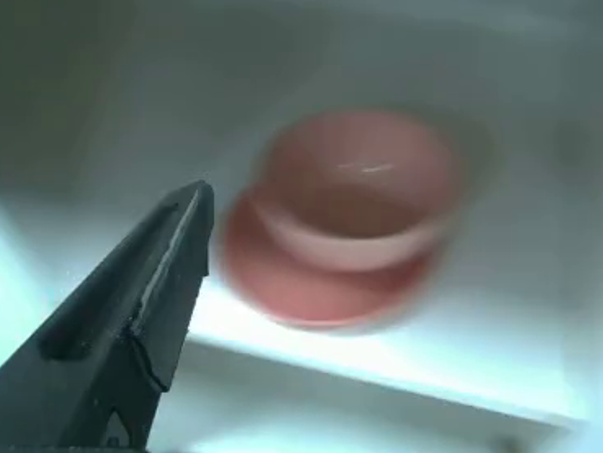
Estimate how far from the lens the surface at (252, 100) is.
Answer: around 578 mm
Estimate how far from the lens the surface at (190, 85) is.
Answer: around 600 mm
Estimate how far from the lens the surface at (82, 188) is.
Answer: around 515 mm
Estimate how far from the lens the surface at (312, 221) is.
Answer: around 435 mm
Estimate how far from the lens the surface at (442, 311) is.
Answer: around 408 mm
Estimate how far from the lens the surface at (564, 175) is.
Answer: around 506 mm
